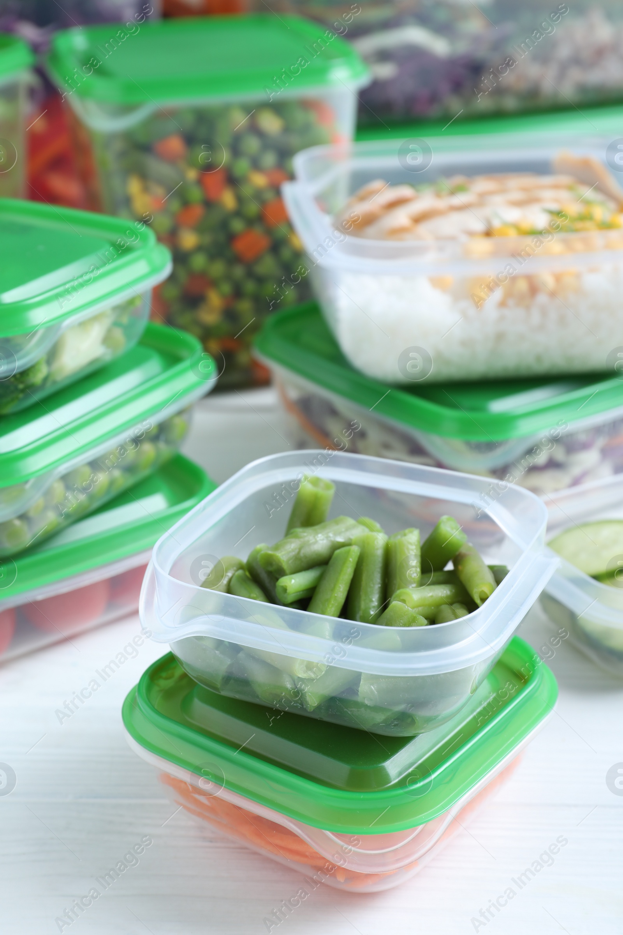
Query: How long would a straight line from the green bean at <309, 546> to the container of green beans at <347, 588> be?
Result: 24mm
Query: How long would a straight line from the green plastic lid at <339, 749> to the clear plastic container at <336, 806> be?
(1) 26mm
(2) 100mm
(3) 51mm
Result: 1
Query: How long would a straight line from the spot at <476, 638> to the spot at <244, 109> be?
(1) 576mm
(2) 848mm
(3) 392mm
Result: 3
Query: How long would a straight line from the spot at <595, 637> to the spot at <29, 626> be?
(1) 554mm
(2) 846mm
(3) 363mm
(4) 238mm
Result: 4
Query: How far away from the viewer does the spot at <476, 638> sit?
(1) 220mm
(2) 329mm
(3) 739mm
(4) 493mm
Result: 4
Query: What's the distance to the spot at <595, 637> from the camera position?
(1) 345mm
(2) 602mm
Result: 2
